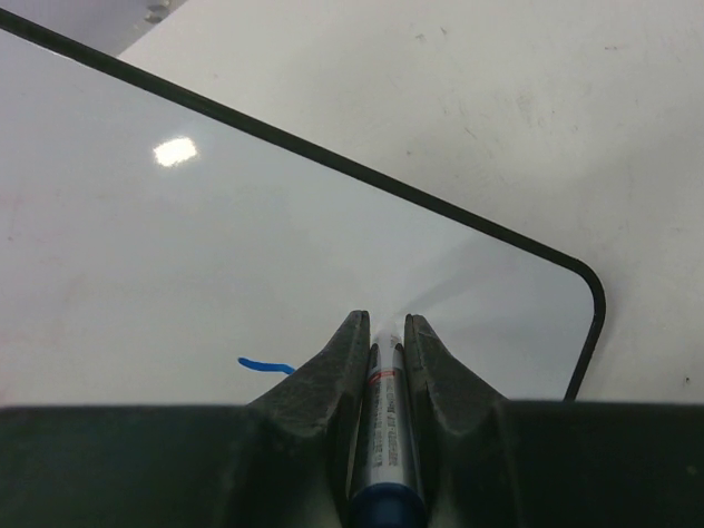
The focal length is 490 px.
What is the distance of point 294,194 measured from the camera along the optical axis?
18.2 cm

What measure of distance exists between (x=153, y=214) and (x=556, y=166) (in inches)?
8.09

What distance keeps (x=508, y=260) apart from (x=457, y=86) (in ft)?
0.484

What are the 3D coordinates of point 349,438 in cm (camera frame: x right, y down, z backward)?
(0.0, 2.6, -7.4)

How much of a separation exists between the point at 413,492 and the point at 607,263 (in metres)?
0.212

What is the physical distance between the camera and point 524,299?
0.205 metres

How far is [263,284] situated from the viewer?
18.4 centimetres

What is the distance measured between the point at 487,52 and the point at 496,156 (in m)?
0.069

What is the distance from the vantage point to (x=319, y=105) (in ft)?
1.149

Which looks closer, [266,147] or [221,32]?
[266,147]

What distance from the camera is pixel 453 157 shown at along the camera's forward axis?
0.958 feet

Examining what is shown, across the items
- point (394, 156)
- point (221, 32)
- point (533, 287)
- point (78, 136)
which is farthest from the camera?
point (221, 32)

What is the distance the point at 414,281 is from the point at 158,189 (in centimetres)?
10.0

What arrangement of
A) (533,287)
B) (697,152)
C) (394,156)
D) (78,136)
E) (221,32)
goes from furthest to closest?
(221,32)
(394,156)
(697,152)
(533,287)
(78,136)

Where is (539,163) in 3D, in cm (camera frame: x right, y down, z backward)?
(10.7, -5.7, -26.5)

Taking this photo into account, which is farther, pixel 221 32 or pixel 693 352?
pixel 221 32

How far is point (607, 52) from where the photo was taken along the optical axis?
25.6cm

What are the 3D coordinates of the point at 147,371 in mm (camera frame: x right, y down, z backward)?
(-73, 39, -182)

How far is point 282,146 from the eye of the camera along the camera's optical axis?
0.179 meters

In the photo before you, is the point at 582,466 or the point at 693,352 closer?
the point at 582,466

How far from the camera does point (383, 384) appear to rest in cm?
10.5

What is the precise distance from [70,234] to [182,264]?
0.037 m

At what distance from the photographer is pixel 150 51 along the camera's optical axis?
1.515 ft
